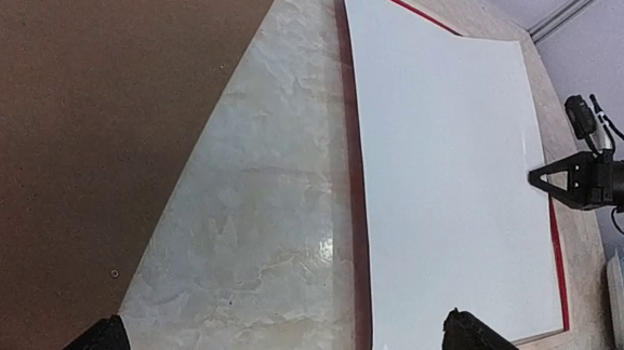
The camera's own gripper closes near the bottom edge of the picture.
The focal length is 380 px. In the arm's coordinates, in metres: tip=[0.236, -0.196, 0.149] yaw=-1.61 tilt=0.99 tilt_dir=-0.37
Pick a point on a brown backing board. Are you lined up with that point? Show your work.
Brown backing board: at (89, 41)
Where the gripper would land if it went straight down: (180, 333)
Offset right in the image ~ -0.091 m
Offset up in the image ~ 0.196 m
Image right, in the arm's axes = (cos(yaw), sin(yaw)) = (cos(-1.61), sin(-1.61)) = (-0.039, -0.999)
Image up, in the arm's axes = (-sin(yaw), cos(yaw)) = (0.999, -0.039)
Move = offset right * image right + offset up * image up = -0.091 * (-0.039, -0.999) + 0.196 * (0.999, -0.039) = (0.199, 0.083) m
New position = tip + move = (0.236, -0.196) + (0.199, 0.083) = (0.435, -0.113) m
Distance to move = sqrt(0.199**2 + 0.083**2) = 0.216 m
Lined up (within 0.02 m)? 0.216 >= 0.02, so no
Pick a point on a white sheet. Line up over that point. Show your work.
White sheet: at (459, 221)
Where the gripper would land if it went straight down: (180, 333)
Offset right in the image ~ 0.261 m
Offset up in the image ~ 0.092 m
Image right, in the arm's axes = (cos(yaw), sin(yaw)) = (cos(-1.61), sin(-1.61)) = (-0.039, -0.999)
Image up, in the arm's axes = (-sin(yaw), cos(yaw)) = (0.999, -0.039)
Move = offset right * image right + offset up * image up = 0.261 * (-0.039, -0.999) + 0.092 * (0.999, -0.039) = (0.082, -0.264) m
New position = tip + move = (0.236, -0.196) + (0.082, -0.264) = (0.318, -0.460) m
Distance to move = sqrt(0.082**2 + (-0.264)**2) = 0.276 m
Lined up before moving (within 0.02 m)? 0.276 >= 0.02, so no
